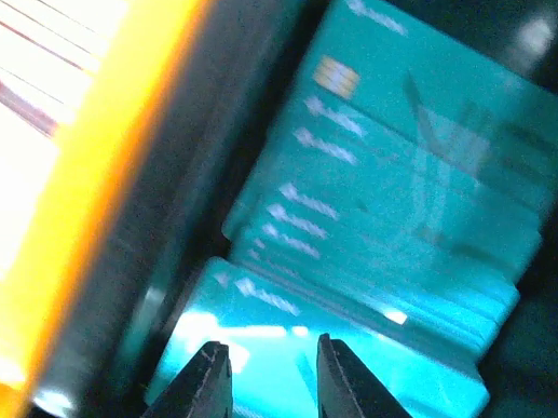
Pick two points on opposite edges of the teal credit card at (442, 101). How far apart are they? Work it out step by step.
Real size: about 3.2 cm
Endpoints: (419, 144), (471, 50)
Apparent size = sqrt((471 - 419)^2 + (144 - 50)^2) = 107 px
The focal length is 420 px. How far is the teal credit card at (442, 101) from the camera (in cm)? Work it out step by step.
Distance = focal length * real size / apparent size = 420 * 3.2 / 107 = 12.6 cm
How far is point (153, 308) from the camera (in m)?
0.13
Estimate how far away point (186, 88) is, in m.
0.11
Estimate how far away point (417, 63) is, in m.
0.12
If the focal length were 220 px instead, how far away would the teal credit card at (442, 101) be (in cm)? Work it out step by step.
Distance = focal length * real size / apparent size = 220 * 3.2 / 107 = 6.6 cm
